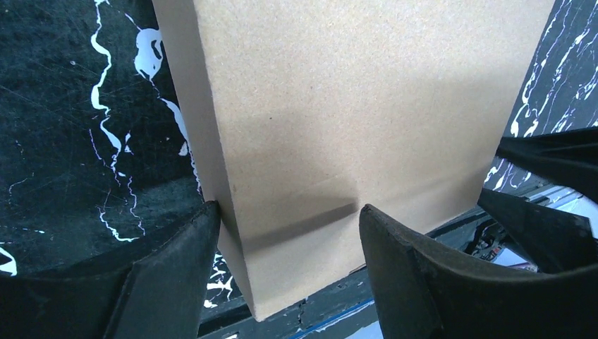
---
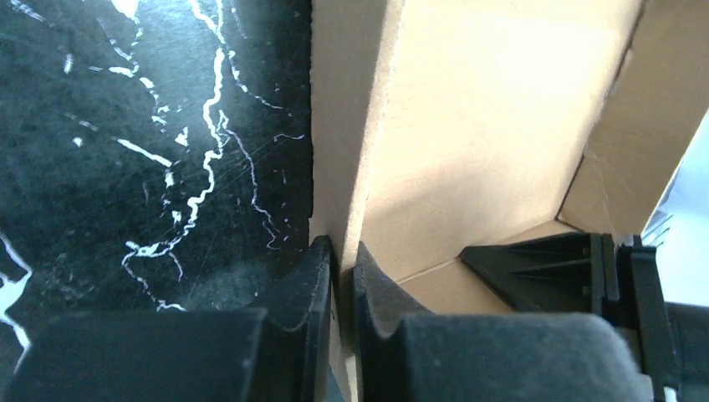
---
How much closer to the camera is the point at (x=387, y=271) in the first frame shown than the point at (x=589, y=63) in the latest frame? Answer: 12.9 centimeters
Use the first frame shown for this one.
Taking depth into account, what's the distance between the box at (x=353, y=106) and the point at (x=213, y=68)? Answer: 5.9 centimeters
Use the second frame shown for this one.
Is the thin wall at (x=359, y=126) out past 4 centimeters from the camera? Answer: yes
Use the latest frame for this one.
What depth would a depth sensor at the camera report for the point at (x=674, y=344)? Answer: 15.6 centimeters
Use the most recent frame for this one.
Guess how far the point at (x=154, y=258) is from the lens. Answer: 13.4 centimeters
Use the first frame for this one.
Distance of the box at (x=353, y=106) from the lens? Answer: 12.4 centimeters
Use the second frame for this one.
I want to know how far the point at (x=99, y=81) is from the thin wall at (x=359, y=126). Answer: 7.8 centimeters
